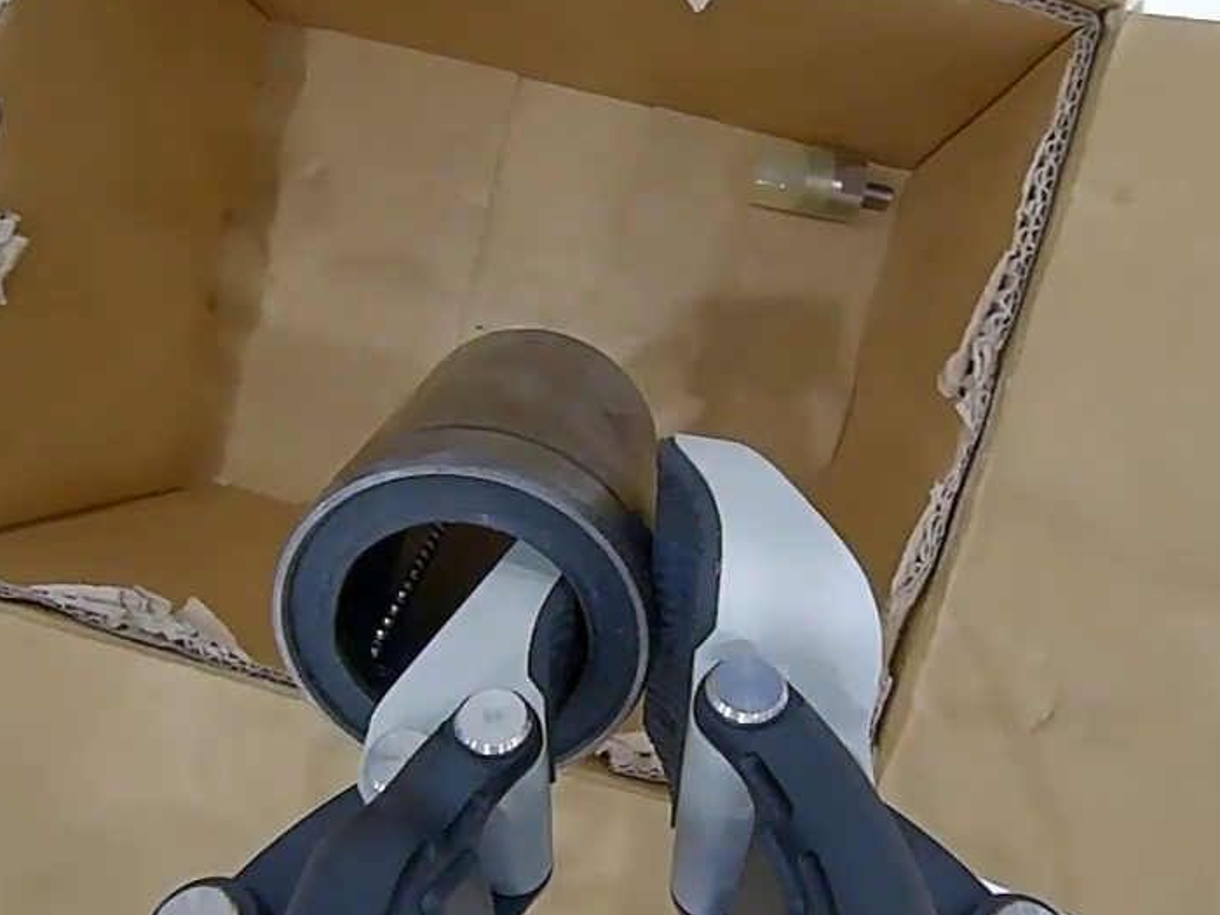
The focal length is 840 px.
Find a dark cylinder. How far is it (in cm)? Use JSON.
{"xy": [501, 452], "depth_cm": 11.0}
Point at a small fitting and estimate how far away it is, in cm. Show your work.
Pixel: (816, 182)
Endpoints: (755, 170), (893, 199)
Size in the image = sqrt((893 - 755)**2 + (199 - 170)**2) = 141 px
Physical size ~ 6.0 cm
Distance from the camera = focal length * physical size / size in the image = 840 * 6.0 / 141 = 35.7 cm
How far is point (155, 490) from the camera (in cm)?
36.1
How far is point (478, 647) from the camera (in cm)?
9.9
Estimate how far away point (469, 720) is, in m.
0.087
